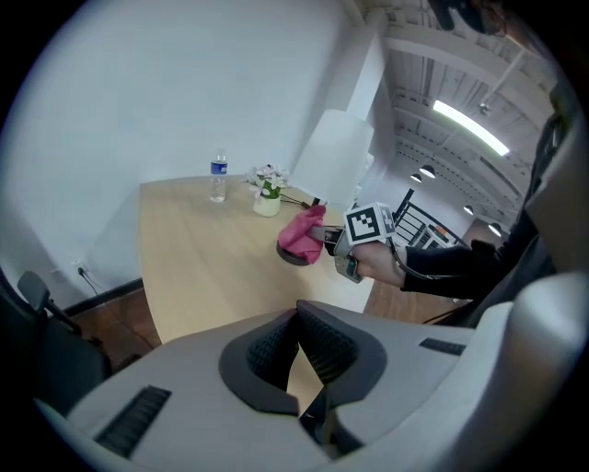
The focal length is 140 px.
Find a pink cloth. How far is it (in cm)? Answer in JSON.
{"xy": [301, 232], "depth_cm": 34.6}
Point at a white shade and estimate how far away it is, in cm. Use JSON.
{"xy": [334, 158], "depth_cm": 23.9}
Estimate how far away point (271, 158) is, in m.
1.04
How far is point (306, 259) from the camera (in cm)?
38.3
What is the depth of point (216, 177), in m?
0.48
